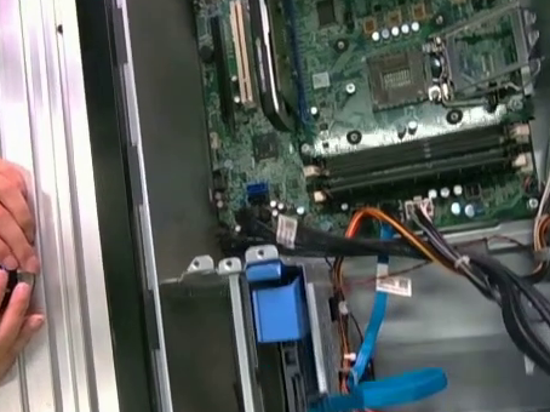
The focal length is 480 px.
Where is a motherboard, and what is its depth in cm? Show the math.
Location: (355, 93)
Opposite edges: (206, 106), (528, 102)
Apparent span = sqrt((528 - 206)^2 + (106 - 102)^2) = 322 px
Real span ≈ 25.2 cm
Depth = focal length * real span / apparent span = 480 * 25.2 / 322 = 37.6 cm
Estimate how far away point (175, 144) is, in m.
0.319
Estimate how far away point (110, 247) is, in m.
0.251
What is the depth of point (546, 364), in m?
0.241
